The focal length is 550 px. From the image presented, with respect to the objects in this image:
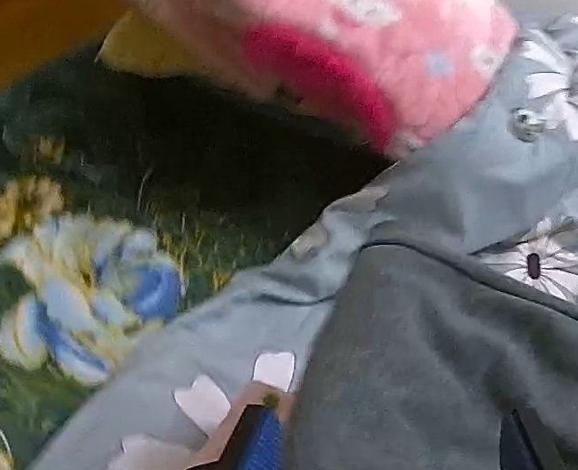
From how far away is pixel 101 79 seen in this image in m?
0.756

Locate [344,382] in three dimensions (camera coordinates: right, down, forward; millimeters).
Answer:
(18, 50, 178)

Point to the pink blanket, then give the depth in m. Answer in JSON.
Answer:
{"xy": [340, 4], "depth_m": 0.427}

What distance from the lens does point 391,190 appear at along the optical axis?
46.8 centimetres

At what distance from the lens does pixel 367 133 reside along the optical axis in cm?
47.1

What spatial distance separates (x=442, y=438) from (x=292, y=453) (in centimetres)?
5.2

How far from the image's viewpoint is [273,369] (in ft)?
1.430

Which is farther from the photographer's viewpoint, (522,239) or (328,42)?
(522,239)

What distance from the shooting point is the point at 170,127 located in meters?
0.698

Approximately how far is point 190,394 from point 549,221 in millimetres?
416

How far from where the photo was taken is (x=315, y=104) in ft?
1.637

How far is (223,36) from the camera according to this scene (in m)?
0.476

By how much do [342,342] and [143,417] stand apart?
0.257 metres

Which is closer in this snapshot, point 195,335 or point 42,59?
point 195,335

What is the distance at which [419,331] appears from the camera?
0.195 meters

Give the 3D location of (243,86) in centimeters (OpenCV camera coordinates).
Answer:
(-5.0, -15.4, 55.6)

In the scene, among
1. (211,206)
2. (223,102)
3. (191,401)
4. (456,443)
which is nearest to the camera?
(456,443)

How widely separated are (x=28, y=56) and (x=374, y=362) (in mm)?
779
